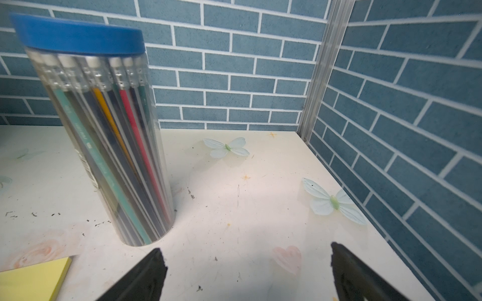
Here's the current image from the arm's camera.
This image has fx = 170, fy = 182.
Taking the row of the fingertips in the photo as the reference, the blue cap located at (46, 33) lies above it.
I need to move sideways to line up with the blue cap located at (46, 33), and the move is 11.4 centimeters to the left.
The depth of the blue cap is 9.7 centimeters.
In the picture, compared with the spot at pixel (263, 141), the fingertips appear lower.
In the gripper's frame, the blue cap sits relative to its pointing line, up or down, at 10.3 centimeters up.
